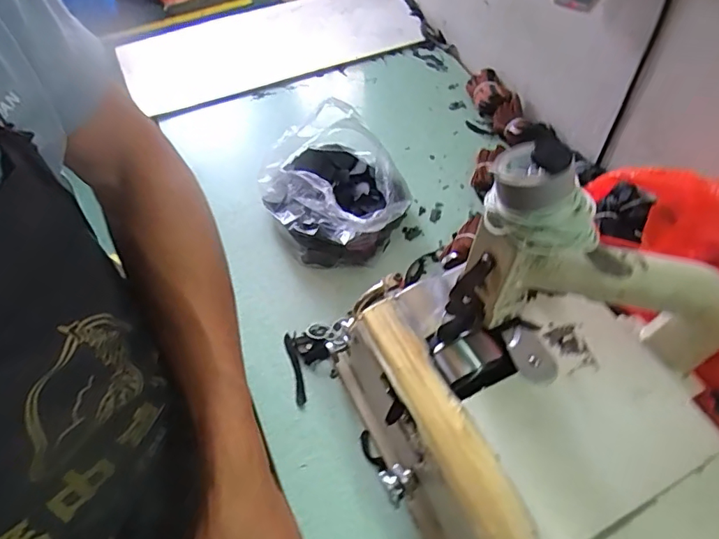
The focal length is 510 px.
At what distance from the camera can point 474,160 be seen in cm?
78.9

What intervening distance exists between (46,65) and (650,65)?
2.091ft

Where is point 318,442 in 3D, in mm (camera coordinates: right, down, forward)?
(-45, 190, 560)

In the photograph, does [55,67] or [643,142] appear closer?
[55,67]

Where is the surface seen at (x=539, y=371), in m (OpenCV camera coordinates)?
(0.163, 0.093, 0.462)

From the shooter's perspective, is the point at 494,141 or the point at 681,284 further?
the point at 494,141

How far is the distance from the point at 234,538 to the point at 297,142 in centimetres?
53.7

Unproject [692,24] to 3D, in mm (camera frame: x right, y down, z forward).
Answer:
(347, -255, 532)

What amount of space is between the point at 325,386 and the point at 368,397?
56 mm

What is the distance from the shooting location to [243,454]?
12.71 inches

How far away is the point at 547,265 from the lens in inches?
14.52

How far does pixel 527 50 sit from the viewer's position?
2.606 ft

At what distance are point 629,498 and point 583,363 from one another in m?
0.11

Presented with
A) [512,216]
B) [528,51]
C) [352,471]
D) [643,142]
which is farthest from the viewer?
[528,51]

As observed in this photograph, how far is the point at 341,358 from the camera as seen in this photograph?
594mm

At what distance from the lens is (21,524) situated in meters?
0.28

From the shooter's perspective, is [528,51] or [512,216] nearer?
[512,216]

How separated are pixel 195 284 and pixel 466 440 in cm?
24.9

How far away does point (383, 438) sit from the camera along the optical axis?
0.55 metres

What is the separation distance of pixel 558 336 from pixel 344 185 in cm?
39.3

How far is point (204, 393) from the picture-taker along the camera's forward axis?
324 mm

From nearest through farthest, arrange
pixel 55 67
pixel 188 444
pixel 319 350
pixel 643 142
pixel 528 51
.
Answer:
pixel 55 67, pixel 188 444, pixel 319 350, pixel 643 142, pixel 528 51

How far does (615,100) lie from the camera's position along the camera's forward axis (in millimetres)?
695
